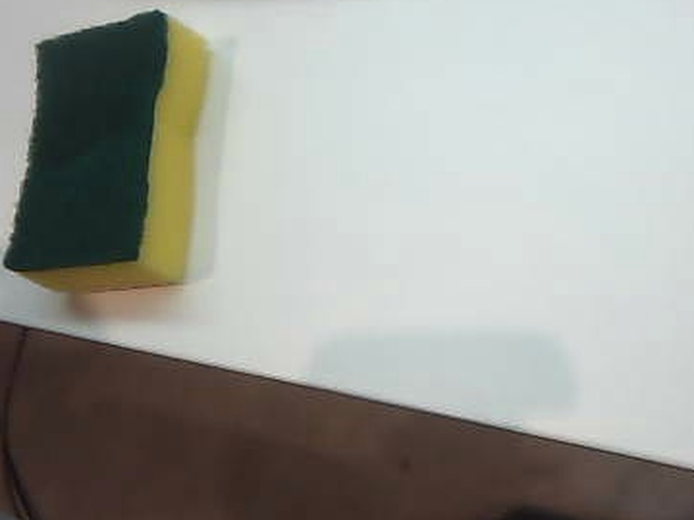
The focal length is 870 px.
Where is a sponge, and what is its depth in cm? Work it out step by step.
Location: (106, 201)
Edge pixels: (91, 290), (127, 19)
Size in the image = sqrt((127 - 91)**2 + (290 - 19)**2) = 273 px
True size ~ 10.9 cm
Depth = focal length * true size / size in the image = 870 * 10.9 / 273 = 34.7 cm
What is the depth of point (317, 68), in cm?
34.0
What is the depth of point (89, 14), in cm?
41.0
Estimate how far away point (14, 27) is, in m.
0.436
